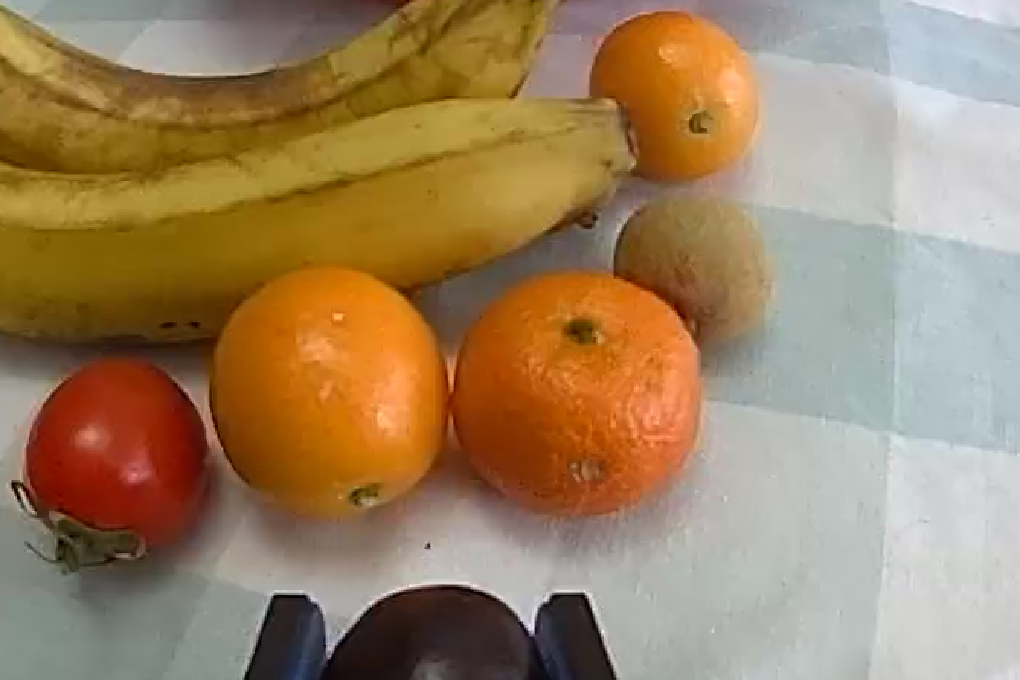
Question: Let me know whether the orange seen at x=577, y=377 exceeds 20 millimetres in width. Reply YES or NO.
Answer: YES

Question: Guess how far the orange seen at x=577, y=377 is from the lens. Measure in mm.
Answer: 132 millimetres

